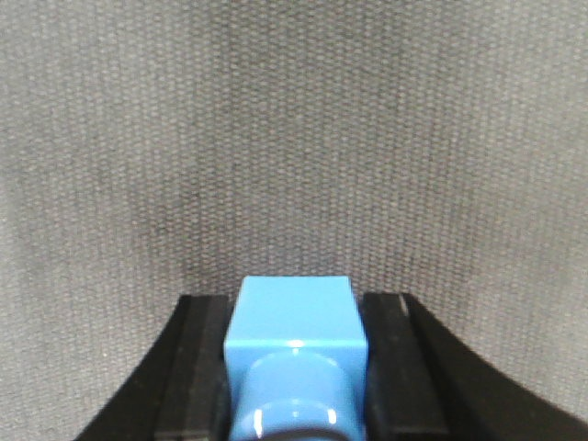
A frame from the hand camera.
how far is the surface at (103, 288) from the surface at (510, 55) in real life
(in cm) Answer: 12.3cm
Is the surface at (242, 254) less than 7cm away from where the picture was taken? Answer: no
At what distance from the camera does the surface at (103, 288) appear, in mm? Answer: 127mm
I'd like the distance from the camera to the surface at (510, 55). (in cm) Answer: 11.4cm
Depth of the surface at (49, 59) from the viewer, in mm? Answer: 113mm
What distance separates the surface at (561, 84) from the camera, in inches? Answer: 4.5in
